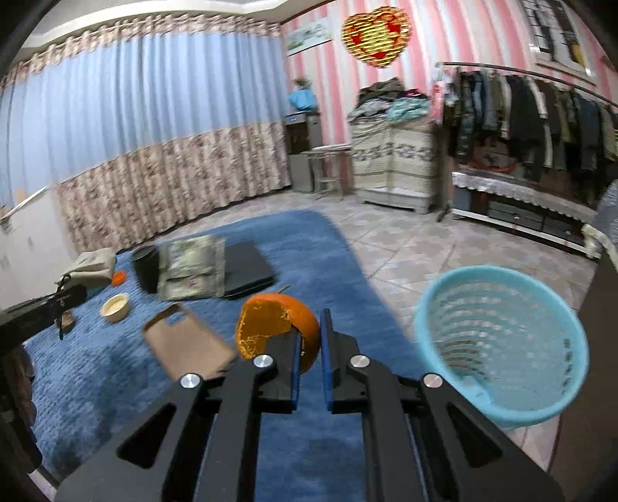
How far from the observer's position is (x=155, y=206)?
2.037 metres

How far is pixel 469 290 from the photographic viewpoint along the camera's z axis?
0.294 meters

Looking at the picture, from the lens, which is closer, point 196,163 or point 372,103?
point 372,103

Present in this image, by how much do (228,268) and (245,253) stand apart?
0.046 meters

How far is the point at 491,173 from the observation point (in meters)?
1.468

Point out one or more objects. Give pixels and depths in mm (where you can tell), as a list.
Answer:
- orange peel [276,328]
- flat black case [247,266]: 349 mm
- black cylinder [145,268]: 317 mm
- blue-quilted bed [115,370]
- grey-green packet [192,266]: 318 mm
- light blue basket [502,347]: 281 mm

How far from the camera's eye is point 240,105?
2354 mm

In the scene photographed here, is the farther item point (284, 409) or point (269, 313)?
point (269, 313)

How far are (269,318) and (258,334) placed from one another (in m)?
0.010

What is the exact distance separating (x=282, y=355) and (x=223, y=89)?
116.94 inches

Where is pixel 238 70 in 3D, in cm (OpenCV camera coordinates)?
(-85.8, -218.9, 215.3)

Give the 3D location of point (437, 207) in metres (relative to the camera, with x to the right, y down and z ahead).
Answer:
(1.161, -0.422, 1.946)

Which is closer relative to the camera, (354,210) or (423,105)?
(423,105)

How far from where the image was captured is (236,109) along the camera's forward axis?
2.341m

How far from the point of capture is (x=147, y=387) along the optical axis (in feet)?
0.586

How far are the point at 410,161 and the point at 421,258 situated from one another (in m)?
0.926

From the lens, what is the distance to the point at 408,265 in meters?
1.223

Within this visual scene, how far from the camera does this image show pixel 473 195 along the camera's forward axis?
155.3cm
